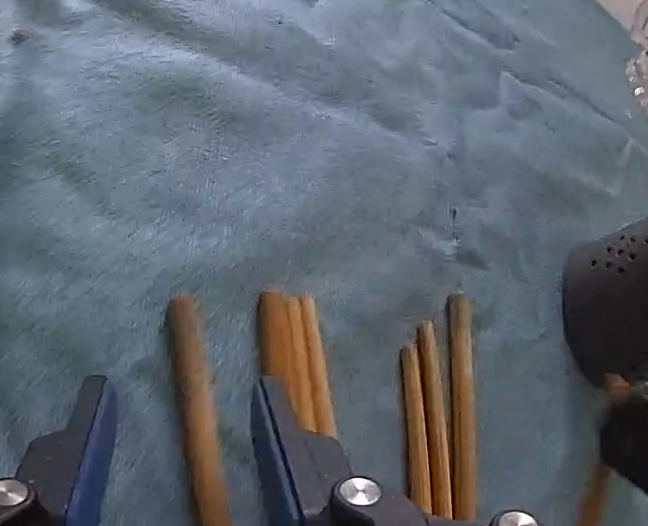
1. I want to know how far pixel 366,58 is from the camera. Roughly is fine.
22 cm.
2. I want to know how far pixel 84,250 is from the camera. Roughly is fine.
13 cm.
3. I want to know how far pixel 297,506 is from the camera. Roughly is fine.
8 cm.
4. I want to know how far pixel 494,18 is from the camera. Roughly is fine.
30 cm.
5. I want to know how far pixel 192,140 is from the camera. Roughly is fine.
16 cm.
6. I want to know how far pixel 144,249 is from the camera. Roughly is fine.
14 cm.
